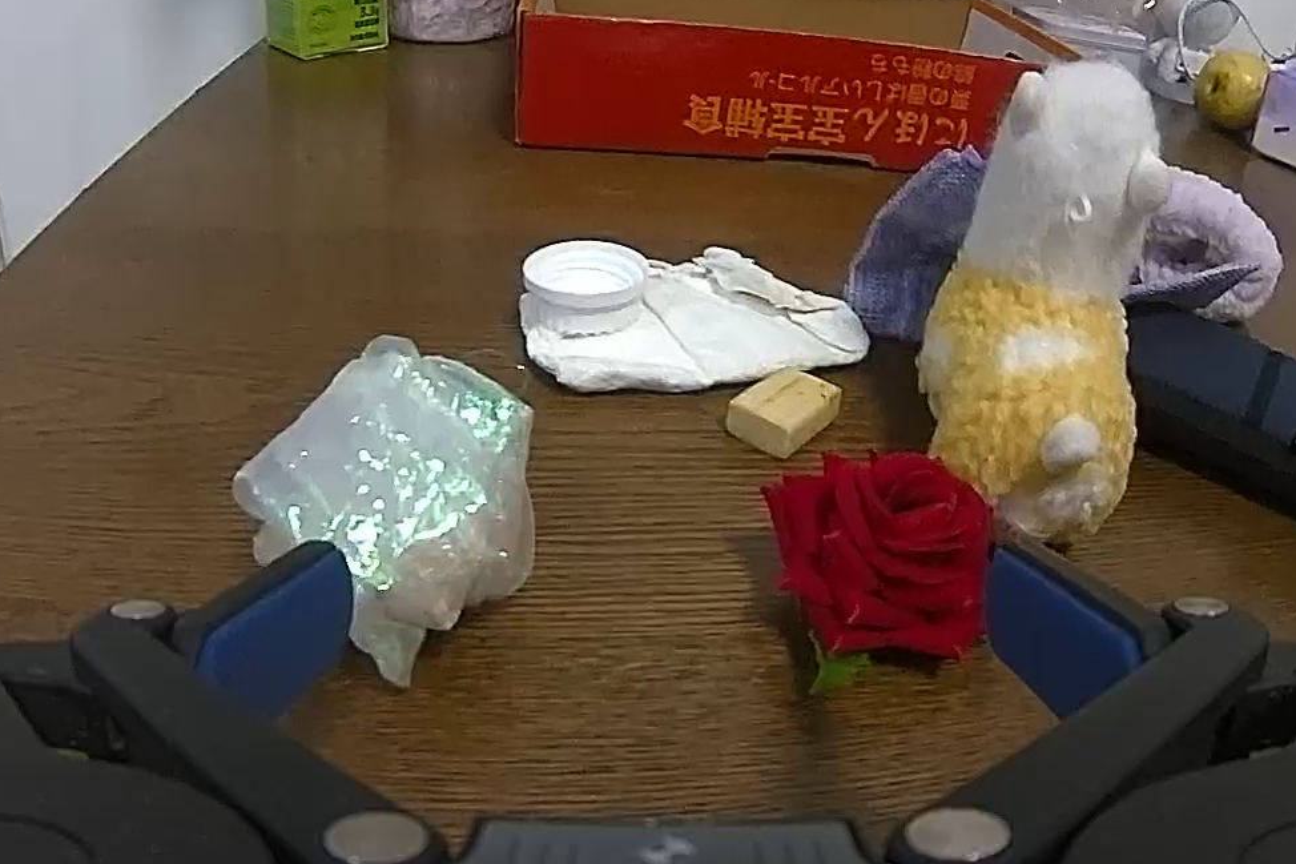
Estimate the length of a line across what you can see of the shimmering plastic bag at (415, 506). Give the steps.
Real span ≈ 5.6 cm
Opposite edges: (314, 402), (503, 597)
Span in the image = √((503 - 314)² + (597 - 402)²) = 272 px
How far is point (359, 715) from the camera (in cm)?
18.8
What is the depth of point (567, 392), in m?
0.308
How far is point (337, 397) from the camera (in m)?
0.198
